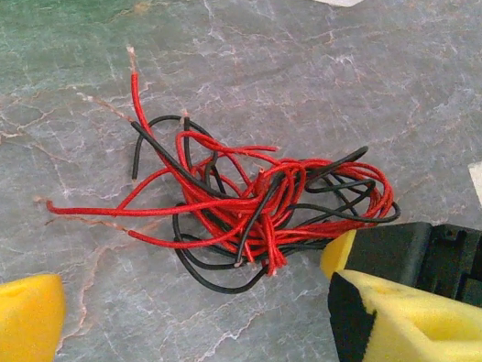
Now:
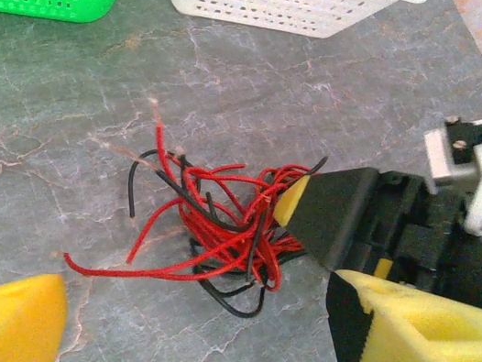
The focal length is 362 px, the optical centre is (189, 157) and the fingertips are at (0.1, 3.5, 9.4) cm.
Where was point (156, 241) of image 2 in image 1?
[165, 220]
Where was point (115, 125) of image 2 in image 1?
[122, 95]
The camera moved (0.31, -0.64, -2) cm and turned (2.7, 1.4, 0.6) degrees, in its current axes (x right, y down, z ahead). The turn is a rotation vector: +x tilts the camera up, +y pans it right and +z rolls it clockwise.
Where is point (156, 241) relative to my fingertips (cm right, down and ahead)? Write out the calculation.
Match in image 1: (165, 220)
Lens distortion: small
Corrected for the turn = (165, 220) rotated by (-2.7, -1.4, -0.6) degrees = (157, 238)
Disparity in y = 238 − 241 = -3 px, too small to triangulate
Estimated depth ≈ 25.5 cm
Right of the camera = (x − centre x) × depth ÷ focal length = (156 − 189) × 25.5 ÷ 362 = -2.3 cm
Down from the camera = (y − centre y) × depth ÷ focal length = (241 − 157) × 25.5 ÷ 362 = 5.9 cm
Offset = (right, down, depth) − fingertips = (-2.3, 5.9, 25.5) − (0.1, 3.5, 9.4) = (-2.4, 2.4, 16.1) cm
Between the fingers? no
